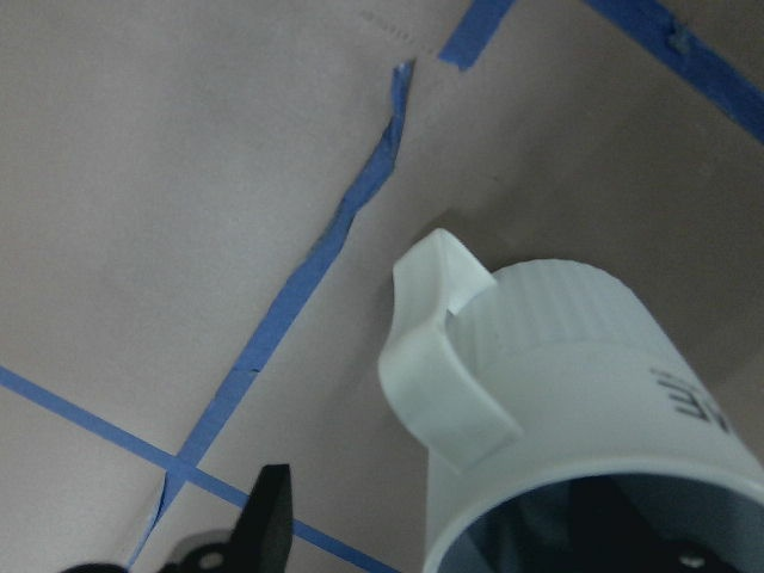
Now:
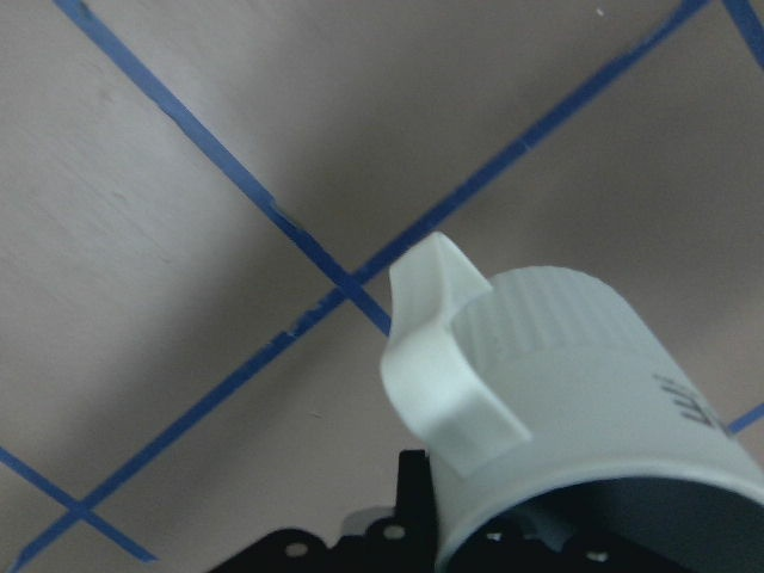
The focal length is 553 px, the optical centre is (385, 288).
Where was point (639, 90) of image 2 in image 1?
out of view
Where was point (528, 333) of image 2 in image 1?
moved
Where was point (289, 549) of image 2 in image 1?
on the gripper
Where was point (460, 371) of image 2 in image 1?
moved
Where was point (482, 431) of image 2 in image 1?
moved
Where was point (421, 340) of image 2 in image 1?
moved
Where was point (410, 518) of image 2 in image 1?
on the gripper
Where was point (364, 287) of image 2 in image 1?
out of view
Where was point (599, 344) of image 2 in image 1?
moved
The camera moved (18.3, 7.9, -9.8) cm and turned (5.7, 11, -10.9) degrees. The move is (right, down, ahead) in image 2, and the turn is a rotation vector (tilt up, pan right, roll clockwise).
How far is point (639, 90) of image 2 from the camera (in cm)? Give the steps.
Match in image 1: out of view, so can't triangulate
Depth by eye ~ 28.2 cm
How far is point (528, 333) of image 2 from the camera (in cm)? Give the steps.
Match in image 1: it moved, so can't triangulate
Depth by eye ~ 14.3 cm
